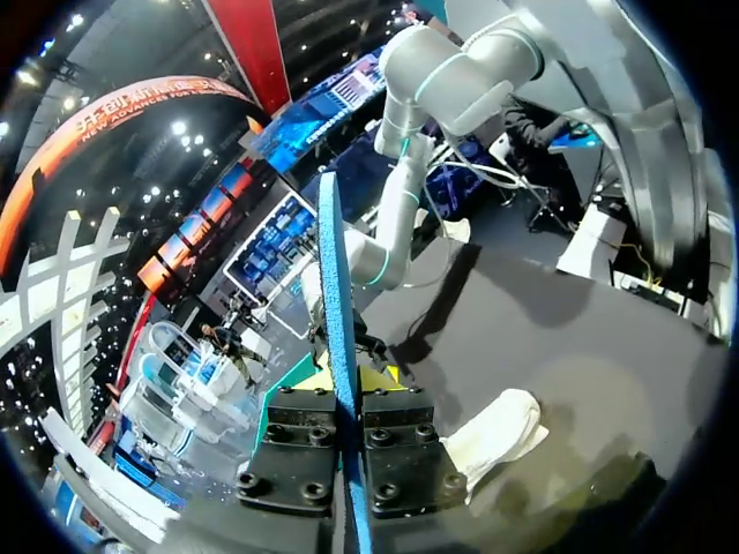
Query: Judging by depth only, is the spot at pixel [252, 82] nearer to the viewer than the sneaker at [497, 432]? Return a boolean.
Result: False
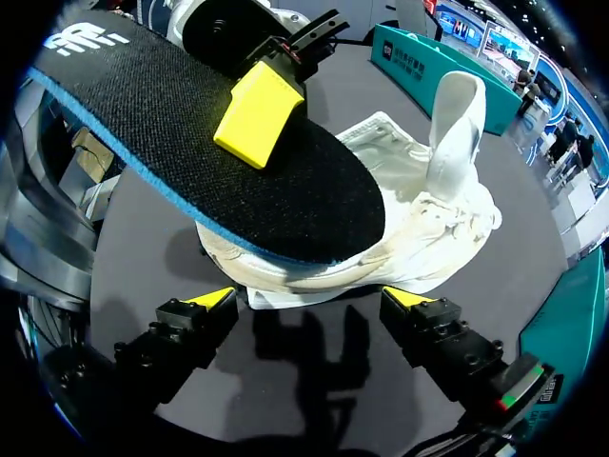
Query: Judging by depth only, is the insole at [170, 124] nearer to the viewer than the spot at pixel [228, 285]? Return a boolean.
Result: True
